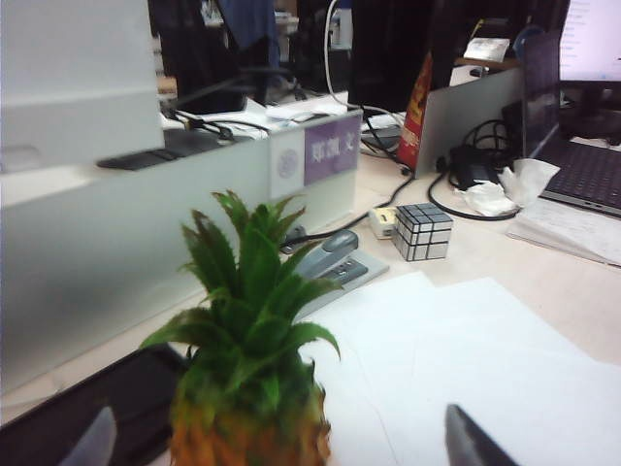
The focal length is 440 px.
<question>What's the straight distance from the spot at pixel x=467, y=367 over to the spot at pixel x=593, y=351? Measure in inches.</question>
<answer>5.5</answer>
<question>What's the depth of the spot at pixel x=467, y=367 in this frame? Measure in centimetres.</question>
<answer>42.8</answer>
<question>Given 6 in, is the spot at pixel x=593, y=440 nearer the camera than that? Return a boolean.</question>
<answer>False</answer>
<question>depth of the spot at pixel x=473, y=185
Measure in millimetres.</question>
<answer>779</answer>
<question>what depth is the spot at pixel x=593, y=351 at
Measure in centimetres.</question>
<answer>45.3</answer>
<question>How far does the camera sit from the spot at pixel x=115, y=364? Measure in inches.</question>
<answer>16.3</answer>
